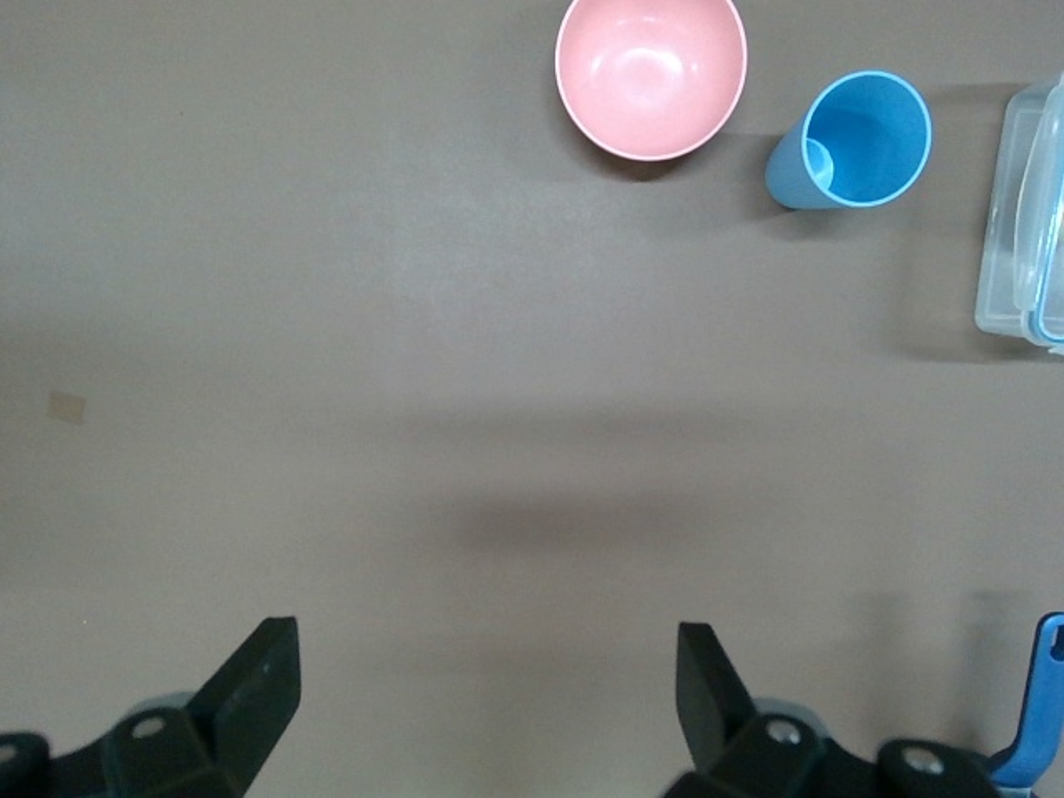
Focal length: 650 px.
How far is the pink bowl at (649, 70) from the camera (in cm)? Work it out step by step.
Actual size ≈ 13.5 cm
Edges: (557, 80), (743, 80)
Apparent size = 743 - 557 = 186 px
Depth = focal length · actual size / apparent size = 650 · 13.5 / 186 = 47.2 cm
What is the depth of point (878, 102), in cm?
42.8
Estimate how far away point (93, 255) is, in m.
0.520
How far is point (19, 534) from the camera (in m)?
0.554
